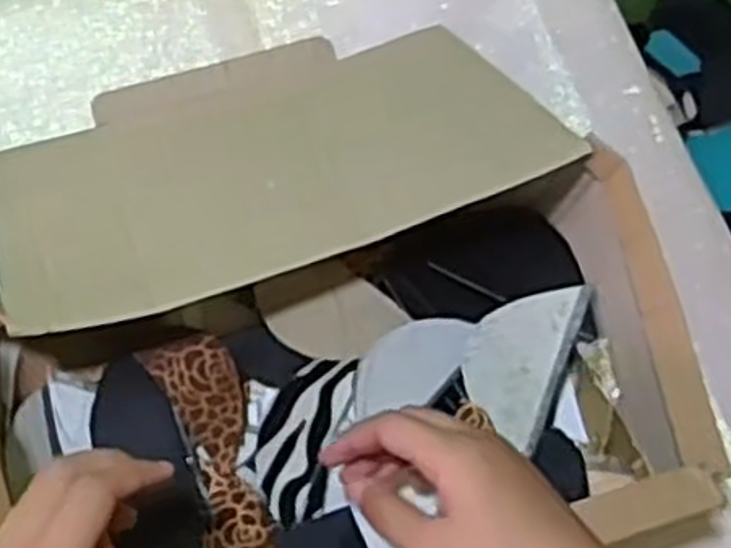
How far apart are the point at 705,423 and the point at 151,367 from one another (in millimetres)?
278

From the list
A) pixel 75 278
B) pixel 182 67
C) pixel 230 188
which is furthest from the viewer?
pixel 182 67

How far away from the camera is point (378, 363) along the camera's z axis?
57.2 centimetres

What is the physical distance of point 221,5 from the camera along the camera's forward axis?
685mm

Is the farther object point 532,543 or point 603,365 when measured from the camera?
point 603,365

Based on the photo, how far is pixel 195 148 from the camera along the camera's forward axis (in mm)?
618

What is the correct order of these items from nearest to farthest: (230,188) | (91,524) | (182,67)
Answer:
(91,524) → (230,188) → (182,67)

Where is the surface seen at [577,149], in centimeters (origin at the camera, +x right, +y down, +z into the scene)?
(11.1, -6.6, 56.2)

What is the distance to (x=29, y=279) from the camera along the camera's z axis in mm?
533

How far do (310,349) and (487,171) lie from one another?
0.137 metres

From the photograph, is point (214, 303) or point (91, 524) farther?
point (214, 303)

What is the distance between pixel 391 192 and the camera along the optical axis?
1.827 feet

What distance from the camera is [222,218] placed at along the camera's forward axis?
1.851 feet

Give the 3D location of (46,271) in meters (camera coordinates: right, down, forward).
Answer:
(-0.168, -0.001, 0.538)

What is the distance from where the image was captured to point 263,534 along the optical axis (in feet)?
1.805

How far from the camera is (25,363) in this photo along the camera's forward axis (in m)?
0.555

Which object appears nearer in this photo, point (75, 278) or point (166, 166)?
point (75, 278)

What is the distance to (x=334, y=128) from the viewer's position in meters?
0.616

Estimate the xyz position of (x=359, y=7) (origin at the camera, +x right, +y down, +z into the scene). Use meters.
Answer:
(-0.004, -0.179, 0.698)

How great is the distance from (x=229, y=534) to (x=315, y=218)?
6.70 inches

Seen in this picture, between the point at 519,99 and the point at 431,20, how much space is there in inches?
4.78

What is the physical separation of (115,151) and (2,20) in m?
0.133

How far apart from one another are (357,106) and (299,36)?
8.8 centimetres
